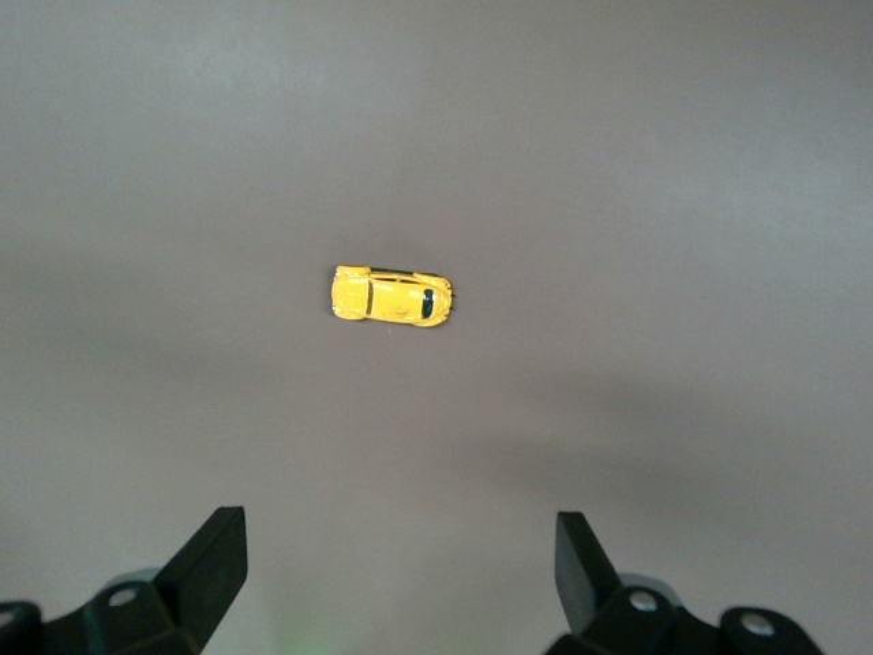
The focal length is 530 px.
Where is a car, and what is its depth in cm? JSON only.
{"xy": [392, 296], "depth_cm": 44.8}
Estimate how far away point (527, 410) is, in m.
0.502
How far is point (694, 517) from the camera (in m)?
0.519
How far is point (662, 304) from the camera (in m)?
0.476
